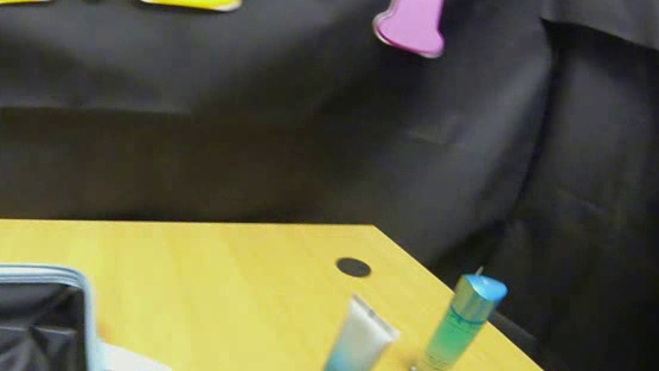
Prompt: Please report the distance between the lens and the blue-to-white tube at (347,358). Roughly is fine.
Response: about 22 centimeters

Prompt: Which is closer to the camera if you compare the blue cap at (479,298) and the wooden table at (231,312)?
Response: the blue cap

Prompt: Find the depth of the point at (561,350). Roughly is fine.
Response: about 63 centimeters

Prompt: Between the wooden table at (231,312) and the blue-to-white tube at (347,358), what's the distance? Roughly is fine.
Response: about 17 centimeters

